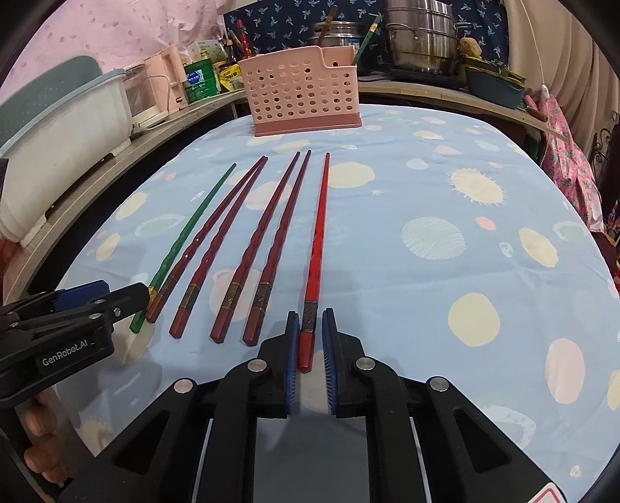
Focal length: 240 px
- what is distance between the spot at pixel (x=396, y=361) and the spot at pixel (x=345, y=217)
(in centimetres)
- 11.7 cm
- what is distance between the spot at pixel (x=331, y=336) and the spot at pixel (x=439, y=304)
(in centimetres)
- 7.2 cm
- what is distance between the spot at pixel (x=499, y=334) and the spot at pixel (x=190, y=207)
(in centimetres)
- 29.7 cm
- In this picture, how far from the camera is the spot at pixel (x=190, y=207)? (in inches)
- 9.4 in
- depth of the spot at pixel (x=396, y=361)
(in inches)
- 4.2 in
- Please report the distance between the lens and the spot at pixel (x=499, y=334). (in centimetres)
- 10.2 cm
